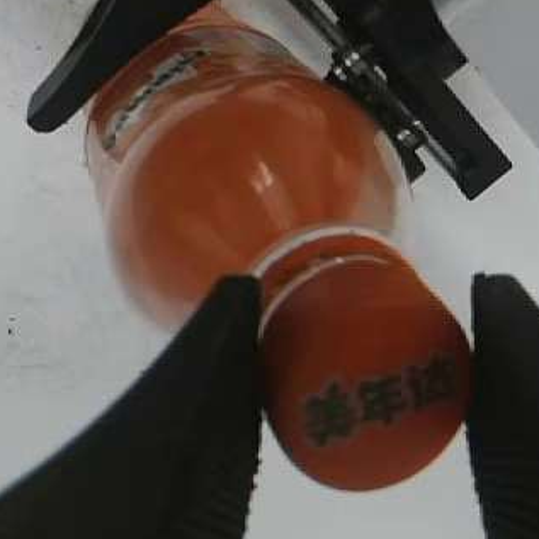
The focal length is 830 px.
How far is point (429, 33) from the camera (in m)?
0.22
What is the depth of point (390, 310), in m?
0.12
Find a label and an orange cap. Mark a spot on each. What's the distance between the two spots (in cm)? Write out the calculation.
Label: pixel (179, 67), depth ≈ 20.2 cm
Orange cap: pixel (364, 354), depth ≈ 11.3 cm
Difference in the image plane ≈ 6.8 cm
Depth difference = 20.2 - 11.3 = 8.9 cm
Total distance = sqrt(difference in the image plane^2 + depth difference^2) = sqrt(6.8^2 + 8.9^2) = 11.2 cm
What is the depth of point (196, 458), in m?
0.08
